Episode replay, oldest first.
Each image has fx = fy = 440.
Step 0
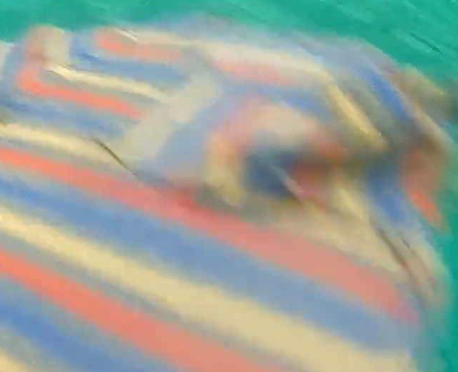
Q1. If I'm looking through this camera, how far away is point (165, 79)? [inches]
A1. roughly 14.5 in

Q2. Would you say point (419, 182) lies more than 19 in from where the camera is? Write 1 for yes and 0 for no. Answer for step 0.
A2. 0

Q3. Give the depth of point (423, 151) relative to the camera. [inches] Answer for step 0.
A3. roughly 11.9 in

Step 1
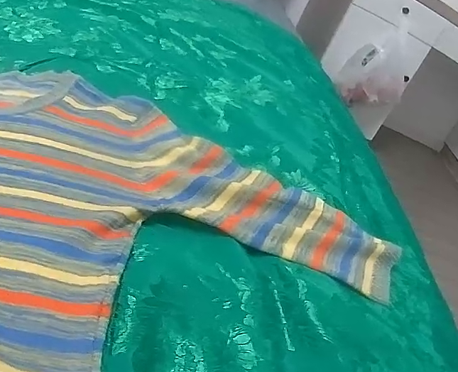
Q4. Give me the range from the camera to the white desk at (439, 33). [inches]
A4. roughly 62.4 in

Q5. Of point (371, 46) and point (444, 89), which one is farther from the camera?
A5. point (444, 89)

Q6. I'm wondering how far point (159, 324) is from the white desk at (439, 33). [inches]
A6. roughly 68.9 in

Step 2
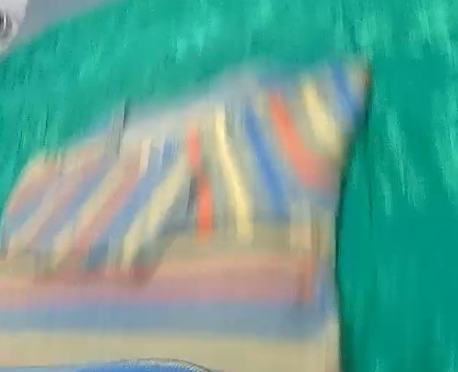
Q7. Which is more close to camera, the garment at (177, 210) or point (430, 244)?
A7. point (430, 244)

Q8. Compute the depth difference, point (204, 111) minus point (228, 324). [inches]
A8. roughly 6.9 in

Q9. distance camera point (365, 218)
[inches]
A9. roughly 10.4 in

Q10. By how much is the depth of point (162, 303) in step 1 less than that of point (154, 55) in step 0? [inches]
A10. 3.7 in

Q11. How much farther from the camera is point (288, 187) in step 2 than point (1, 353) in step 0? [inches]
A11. 3.6 in

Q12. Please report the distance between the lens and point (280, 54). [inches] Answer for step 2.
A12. roughly 17.8 in

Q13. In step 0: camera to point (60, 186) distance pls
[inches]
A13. roughly 11.4 in

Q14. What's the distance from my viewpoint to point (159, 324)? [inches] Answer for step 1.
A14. roughly 11.4 in

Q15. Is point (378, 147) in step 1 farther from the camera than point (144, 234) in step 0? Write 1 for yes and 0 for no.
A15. 1

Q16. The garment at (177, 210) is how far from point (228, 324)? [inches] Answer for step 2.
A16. roughly 4.5 in

